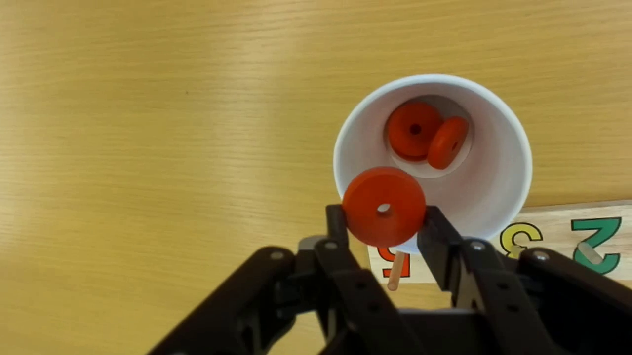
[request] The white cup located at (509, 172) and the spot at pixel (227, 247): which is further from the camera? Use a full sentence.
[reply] From the camera's viewpoint, the farther of the white cup located at (509, 172) and the spot at pixel (227, 247) is the spot at pixel (227, 247).
